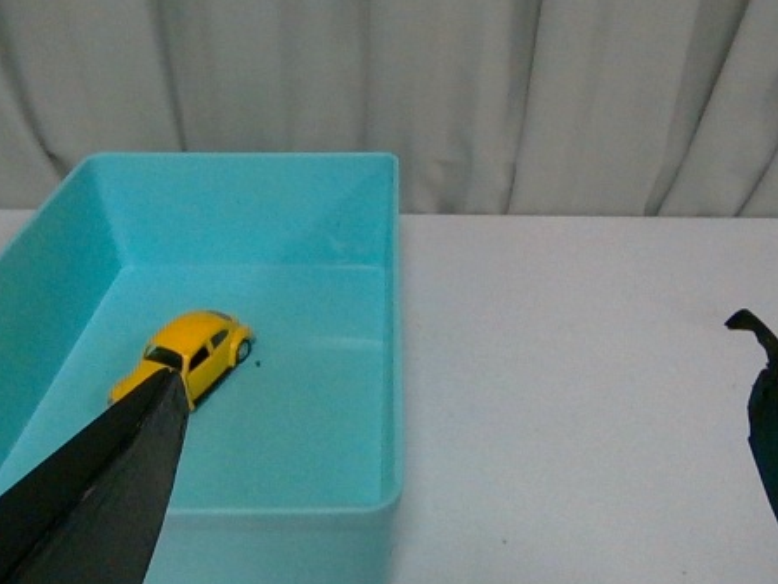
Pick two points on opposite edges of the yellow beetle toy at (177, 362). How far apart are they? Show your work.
Actual span ≈ 4.8 cm
Edge pixels: (152, 337), (207, 393)
Apparent span = √((207 - 152)² + (393 - 337)²) = 78 px
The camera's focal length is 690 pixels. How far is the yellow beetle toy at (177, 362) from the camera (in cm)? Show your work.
Depth = focal length · actual span / apparent span = 690 · 4.8 / 78 = 42.5 cm
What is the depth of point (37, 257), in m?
0.458
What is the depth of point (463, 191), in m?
0.593
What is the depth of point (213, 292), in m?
0.550
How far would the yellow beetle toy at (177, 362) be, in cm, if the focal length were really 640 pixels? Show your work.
Depth = focal length · actual span / apparent span = 640 · 4.8 / 78 = 39.4 cm
